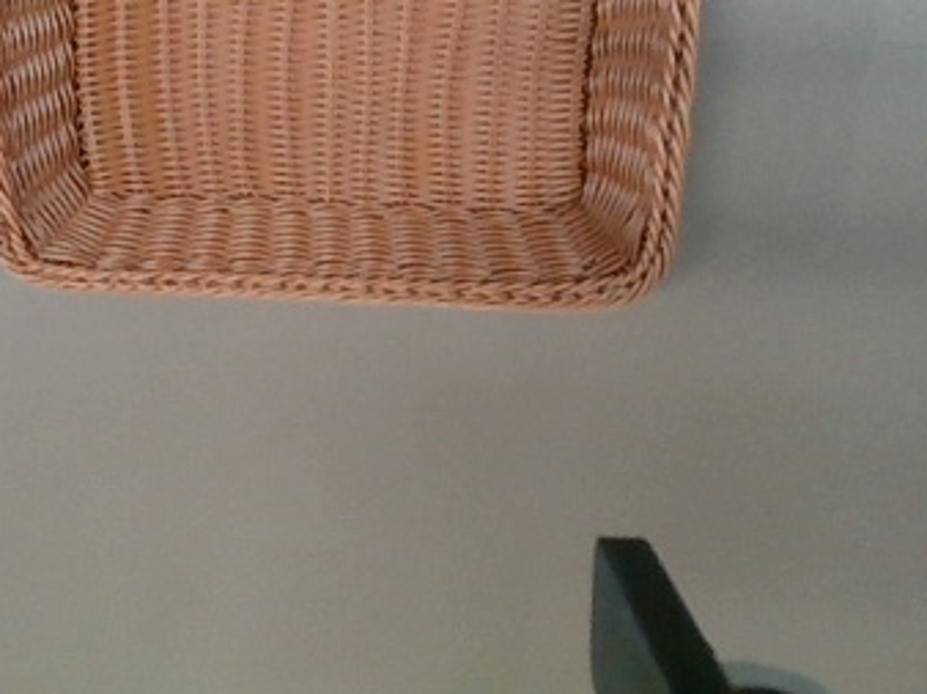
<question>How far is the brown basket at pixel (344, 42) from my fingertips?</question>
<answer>16.6in</answer>
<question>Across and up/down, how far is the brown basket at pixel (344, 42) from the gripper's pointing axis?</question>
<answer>0.3in right, 4.2in up</answer>
